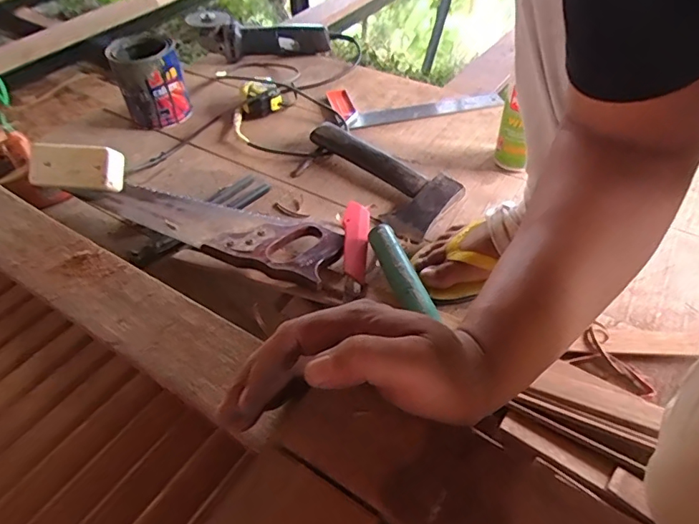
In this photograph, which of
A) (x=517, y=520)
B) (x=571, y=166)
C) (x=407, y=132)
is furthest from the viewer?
(x=407, y=132)

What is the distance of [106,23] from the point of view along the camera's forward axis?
132.3 centimetres

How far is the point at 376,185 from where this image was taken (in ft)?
2.417

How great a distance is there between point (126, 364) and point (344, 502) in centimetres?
19.8

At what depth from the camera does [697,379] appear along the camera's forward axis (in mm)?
357

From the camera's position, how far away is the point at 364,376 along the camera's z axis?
0.231m

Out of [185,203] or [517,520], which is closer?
[517,520]

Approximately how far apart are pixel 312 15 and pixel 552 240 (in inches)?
42.85

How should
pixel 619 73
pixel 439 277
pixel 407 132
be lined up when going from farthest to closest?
1. pixel 407 132
2. pixel 439 277
3. pixel 619 73

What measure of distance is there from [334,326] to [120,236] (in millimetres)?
526

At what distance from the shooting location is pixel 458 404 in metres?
0.245

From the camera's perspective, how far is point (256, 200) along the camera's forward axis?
722 mm

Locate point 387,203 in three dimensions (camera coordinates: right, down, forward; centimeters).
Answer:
(5.4, -8.4, 70.5)

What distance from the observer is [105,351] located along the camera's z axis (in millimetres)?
357

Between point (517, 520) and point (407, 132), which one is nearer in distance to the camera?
point (517, 520)

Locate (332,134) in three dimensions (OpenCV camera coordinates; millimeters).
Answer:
(-27, -206, 797)

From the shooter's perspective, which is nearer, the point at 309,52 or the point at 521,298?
the point at 521,298

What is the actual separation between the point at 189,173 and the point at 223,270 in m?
0.249

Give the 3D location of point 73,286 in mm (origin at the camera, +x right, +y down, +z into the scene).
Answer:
(-220, 20, 390)

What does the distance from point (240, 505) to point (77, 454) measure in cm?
13.2

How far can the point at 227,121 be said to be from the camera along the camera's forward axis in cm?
84.8

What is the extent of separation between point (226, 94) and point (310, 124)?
209 mm

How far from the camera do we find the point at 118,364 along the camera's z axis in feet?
1.146
